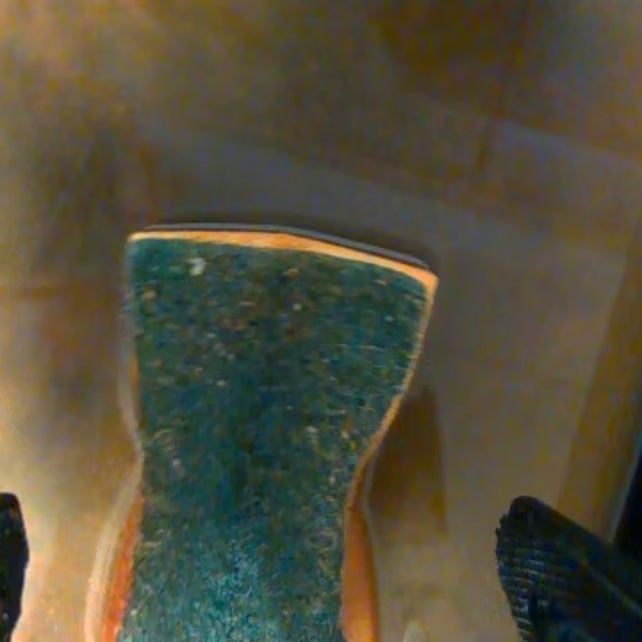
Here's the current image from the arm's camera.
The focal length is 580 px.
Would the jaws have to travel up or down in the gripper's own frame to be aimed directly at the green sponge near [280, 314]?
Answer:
up
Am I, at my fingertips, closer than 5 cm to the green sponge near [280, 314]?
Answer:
yes
